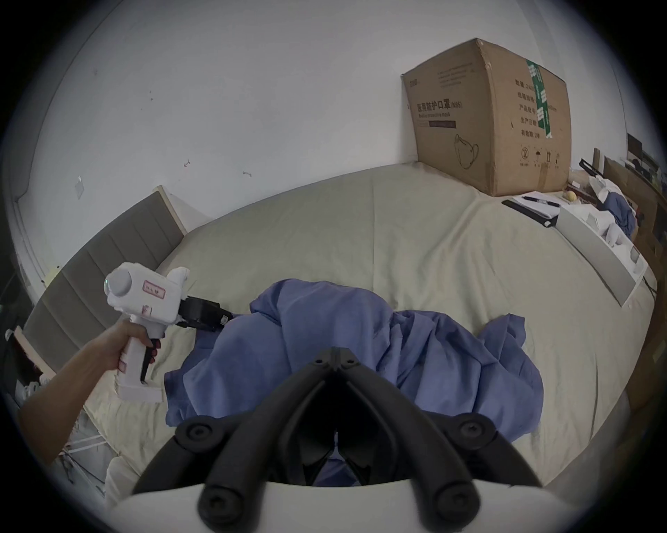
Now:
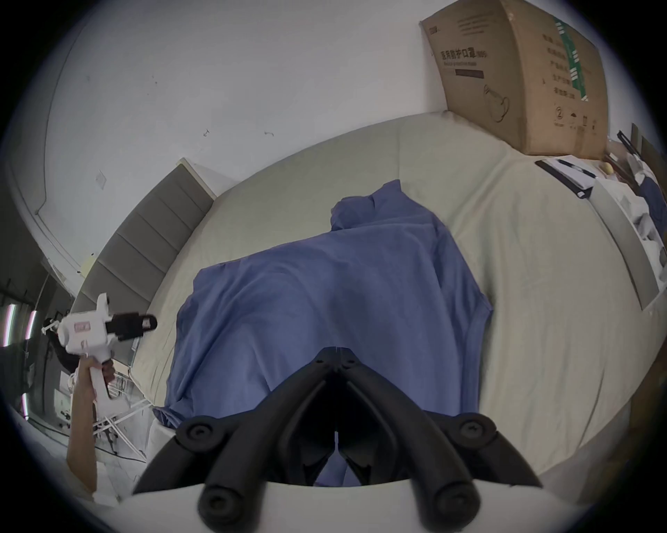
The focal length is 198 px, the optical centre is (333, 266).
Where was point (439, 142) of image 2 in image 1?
[411, 190]
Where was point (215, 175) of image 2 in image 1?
[189, 209]
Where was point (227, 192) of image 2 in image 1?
[198, 229]
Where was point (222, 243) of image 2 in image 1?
[190, 278]
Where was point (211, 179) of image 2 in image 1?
[184, 213]
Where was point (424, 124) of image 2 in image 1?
[396, 174]
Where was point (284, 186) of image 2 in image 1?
[258, 227]
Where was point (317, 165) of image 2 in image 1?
[292, 209]
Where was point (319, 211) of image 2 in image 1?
[294, 253]
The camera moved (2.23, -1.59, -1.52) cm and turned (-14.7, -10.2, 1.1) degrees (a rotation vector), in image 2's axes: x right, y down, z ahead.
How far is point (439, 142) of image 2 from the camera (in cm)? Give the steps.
Match in image 1: (411, 190)
Lens distortion: too large to triangulate
Depth by eye ≈ 46.3 cm
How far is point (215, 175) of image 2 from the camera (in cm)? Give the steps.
Match in image 1: (189, 209)
Lens distortion: too large to triangulate
Depth by eye ≈ 104.6 cm
